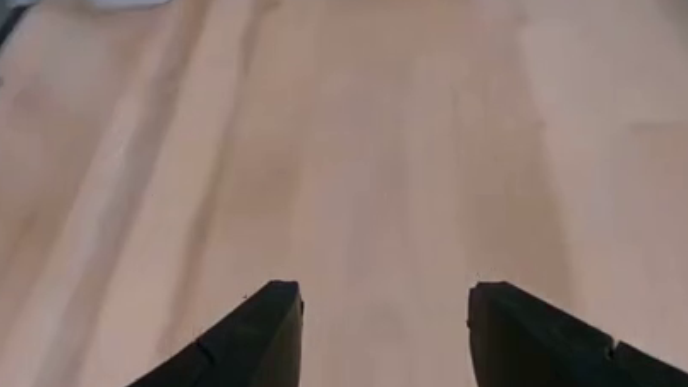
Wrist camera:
What's the distance to the spot at 86,273 from the camera position, in inches?
11.8 inches
Could you estimate how far the spot at 423,91 is from the camera, in inches?
13.8 inches
Determine whether the spot at 670,335 or the spot at 109,96 is closer to the camera.
the spot at 670,335
How far back from the lens is the spot at 682,273, in inches?
9.8 inches
How far is the spot at 36,152 from where the picture was taken, in inches?
14.6 inches
